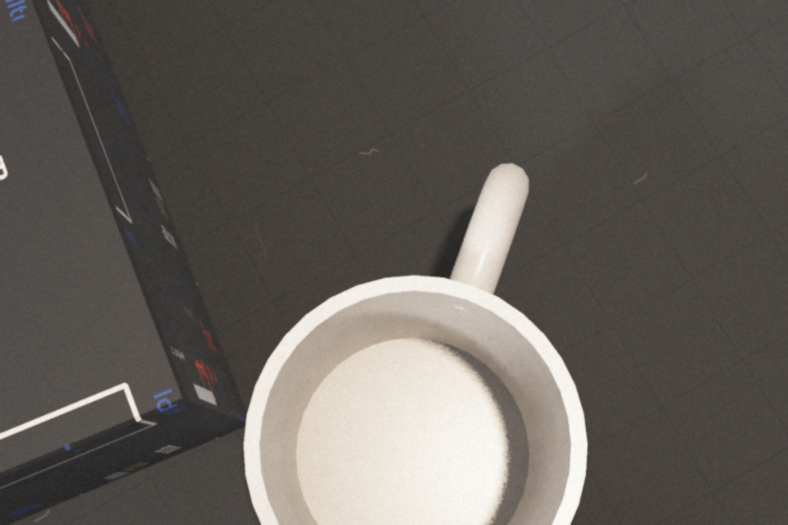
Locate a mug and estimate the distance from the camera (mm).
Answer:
(420, 400), 314 mm

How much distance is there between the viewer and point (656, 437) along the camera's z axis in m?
0.315

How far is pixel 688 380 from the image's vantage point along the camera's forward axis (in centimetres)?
31.8

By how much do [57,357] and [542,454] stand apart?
0.117 meters

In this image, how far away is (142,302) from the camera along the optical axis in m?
0.227

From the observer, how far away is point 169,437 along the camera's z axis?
27.0cm

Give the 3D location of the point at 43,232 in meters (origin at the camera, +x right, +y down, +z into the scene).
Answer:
(-0.069, -0.006, 0.230)

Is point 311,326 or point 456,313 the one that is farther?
point 456,313

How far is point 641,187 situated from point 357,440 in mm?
106

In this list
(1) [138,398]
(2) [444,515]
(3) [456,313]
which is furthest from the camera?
(2) [444,515]

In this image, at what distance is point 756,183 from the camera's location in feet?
1.077

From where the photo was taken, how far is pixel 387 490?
31.0 cm

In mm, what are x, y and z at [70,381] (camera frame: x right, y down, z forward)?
(-62, 23, 224)

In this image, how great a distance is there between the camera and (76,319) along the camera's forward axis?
0.227m

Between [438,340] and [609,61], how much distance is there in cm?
9.5

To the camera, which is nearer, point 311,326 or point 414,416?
point 311,326

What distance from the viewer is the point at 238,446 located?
316 millimetres

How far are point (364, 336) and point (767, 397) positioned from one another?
11.3 cm
